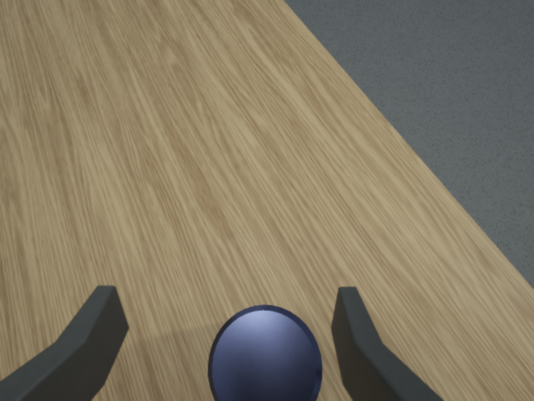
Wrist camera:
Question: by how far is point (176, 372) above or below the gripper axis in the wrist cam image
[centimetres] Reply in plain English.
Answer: Roughly 21.8cm down.

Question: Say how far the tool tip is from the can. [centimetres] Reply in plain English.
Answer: My estimate: 12.1cm.

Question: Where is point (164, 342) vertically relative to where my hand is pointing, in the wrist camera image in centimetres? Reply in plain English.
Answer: 20.4cm down.

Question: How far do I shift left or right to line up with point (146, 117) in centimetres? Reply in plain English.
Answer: About 15.1cm to the left, I think.

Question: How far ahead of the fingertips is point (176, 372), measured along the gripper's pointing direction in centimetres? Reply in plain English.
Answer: 10.6cm.

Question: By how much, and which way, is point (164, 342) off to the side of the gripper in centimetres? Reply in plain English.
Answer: About 9.0cm to the left, I think.

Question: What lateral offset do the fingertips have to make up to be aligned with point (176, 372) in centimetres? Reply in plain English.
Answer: Roughly 7.5cm to the left for point (176, 372).

